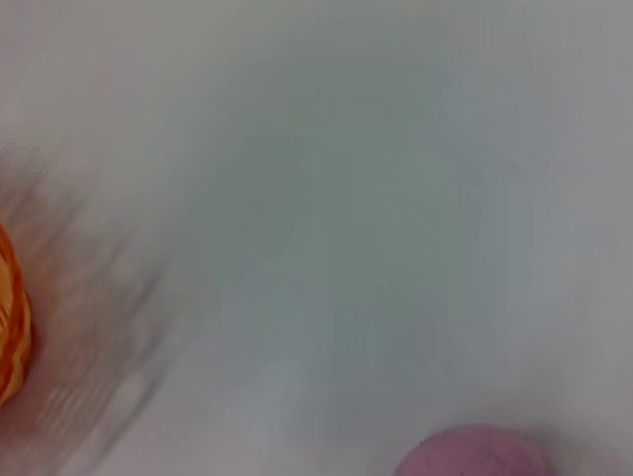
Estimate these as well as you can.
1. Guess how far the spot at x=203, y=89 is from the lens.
Depth: 31 cm.
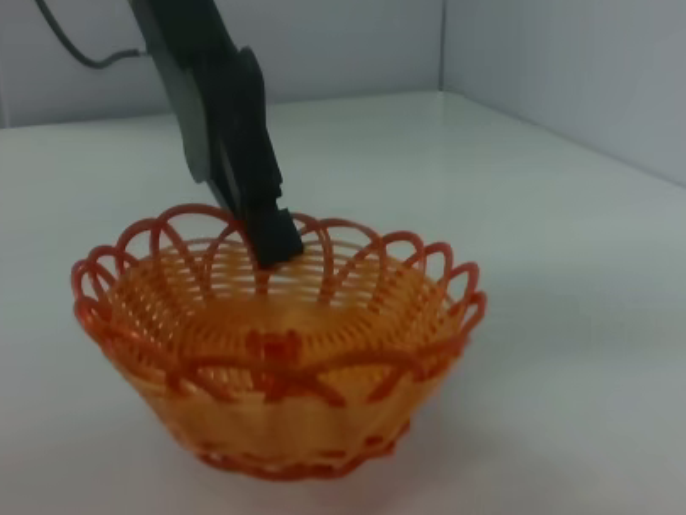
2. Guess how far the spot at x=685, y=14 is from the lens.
Depth: 67 cm.
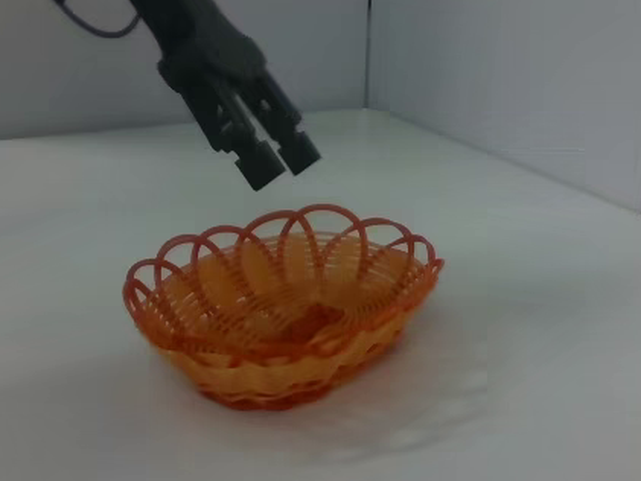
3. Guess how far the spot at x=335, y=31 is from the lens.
Depth: 93 cm.
